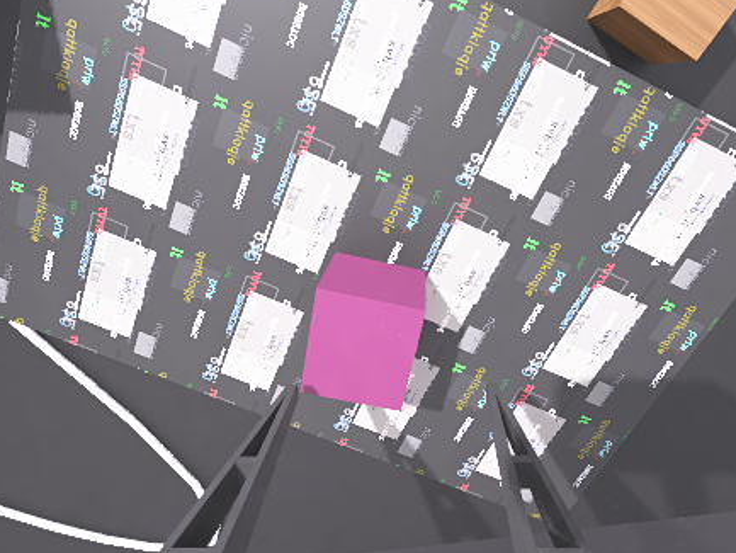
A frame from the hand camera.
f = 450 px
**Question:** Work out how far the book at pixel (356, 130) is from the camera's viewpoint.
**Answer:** 13.9 centimetres

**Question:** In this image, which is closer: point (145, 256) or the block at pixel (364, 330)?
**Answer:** the block at pixel (364, 330)

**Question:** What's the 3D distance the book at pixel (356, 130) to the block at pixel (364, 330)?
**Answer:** 6.1 centimetres

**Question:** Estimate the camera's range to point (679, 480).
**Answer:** 19.4 centimetres

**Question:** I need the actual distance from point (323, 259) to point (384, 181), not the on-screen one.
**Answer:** 3.5 centimetres

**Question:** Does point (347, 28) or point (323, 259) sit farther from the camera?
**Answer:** point (323, 259)

